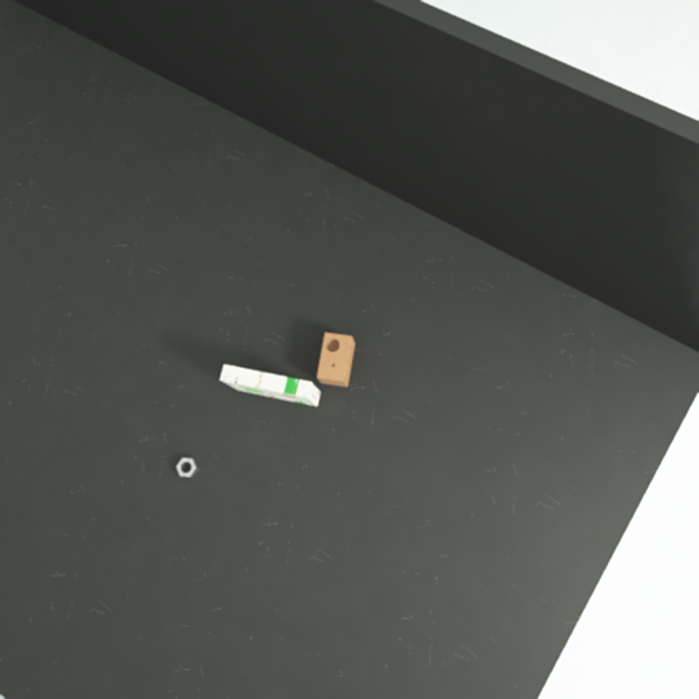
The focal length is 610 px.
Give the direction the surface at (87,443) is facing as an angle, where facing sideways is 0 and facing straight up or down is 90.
About 90 deg.
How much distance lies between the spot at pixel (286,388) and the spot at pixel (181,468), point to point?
About 211 mm.
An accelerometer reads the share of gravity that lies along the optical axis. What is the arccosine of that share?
About 14 deg.
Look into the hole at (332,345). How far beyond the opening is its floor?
About 13 mm.
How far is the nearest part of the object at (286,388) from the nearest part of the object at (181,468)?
About 118 mm.
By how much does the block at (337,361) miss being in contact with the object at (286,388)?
About 13 mm.
